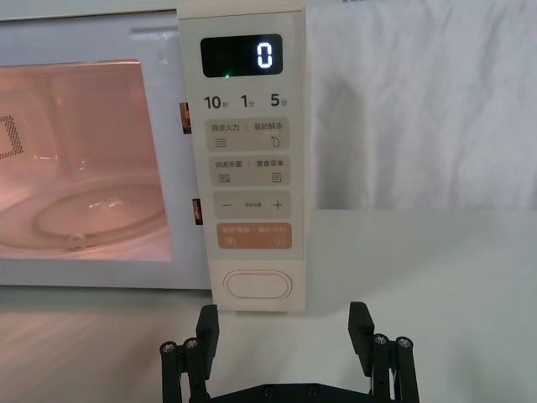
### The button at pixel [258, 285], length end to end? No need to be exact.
6 cm.

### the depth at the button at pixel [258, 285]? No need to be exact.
28 cm.

